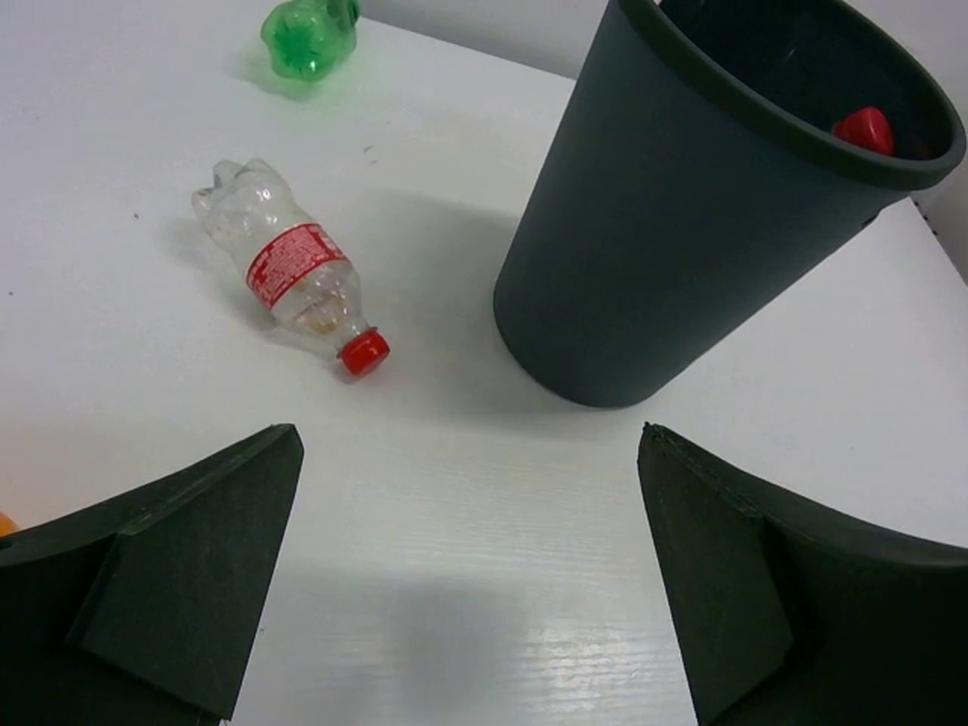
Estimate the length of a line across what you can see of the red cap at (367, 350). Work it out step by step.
True size ≈ 3.0 cm
Opposite edges: (345, 366), (385, 339)
Size in pixels = sqrt((385 - 345)^2 + (366 - 339)^2) = 48 px
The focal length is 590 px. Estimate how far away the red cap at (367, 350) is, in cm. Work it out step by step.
Depth = focal length * true size / size in pixels = 590 * 3.0 / 48 = 36.9 cm
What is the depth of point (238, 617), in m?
0.12
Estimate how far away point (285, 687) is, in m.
0.28
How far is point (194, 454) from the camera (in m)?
0.33
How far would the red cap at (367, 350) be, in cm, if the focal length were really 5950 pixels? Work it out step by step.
Depth = focal length * true size / size in pixels = 5950 * 3.0 / 48 = 371.9 cm
